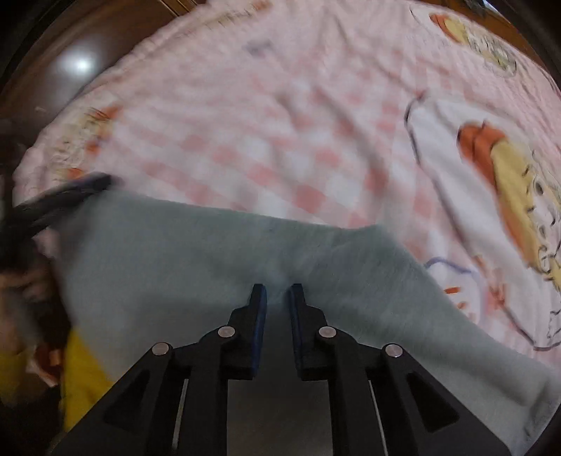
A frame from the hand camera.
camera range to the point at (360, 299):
10 cm.
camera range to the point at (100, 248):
12 cm.
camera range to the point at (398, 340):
9 cm.
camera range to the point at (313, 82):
18 cm.
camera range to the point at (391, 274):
10 cm.
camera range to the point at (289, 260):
11 cm.
